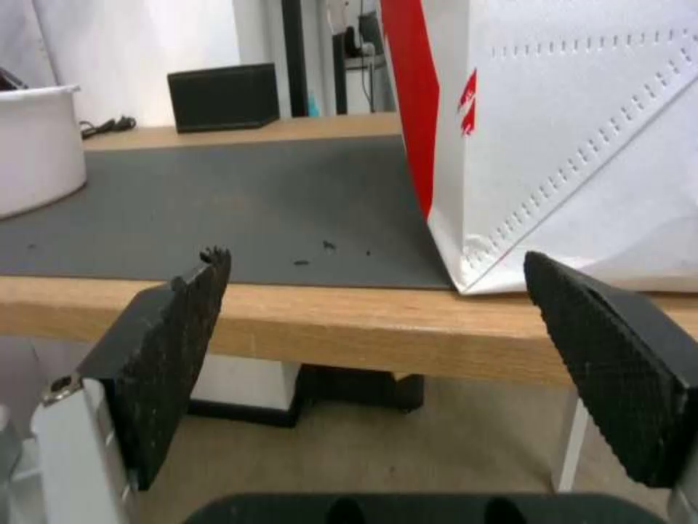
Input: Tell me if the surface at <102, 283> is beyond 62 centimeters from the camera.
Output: no
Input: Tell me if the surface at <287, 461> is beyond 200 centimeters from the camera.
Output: no
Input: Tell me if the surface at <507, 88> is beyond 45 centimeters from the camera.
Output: no
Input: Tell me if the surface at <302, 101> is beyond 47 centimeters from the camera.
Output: yes
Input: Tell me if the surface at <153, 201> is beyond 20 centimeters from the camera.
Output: yes
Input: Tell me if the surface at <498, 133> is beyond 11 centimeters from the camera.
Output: yes
